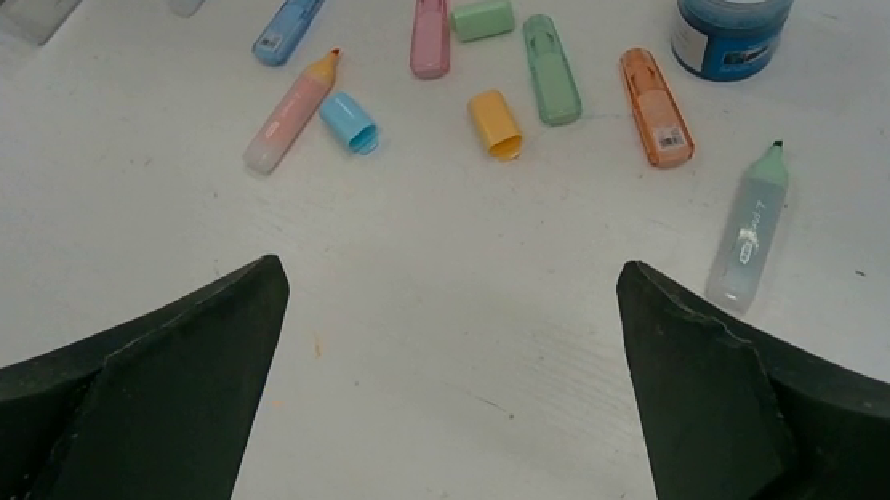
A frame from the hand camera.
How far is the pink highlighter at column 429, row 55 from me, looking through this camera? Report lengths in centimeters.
42.7 cm
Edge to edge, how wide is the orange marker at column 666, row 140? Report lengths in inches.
1.0 in
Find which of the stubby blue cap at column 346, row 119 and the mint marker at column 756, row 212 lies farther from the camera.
the stubby blue cap
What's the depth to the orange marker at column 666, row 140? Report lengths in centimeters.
36.9 cm
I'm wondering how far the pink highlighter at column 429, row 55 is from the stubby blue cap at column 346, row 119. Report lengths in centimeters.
7.2 cm
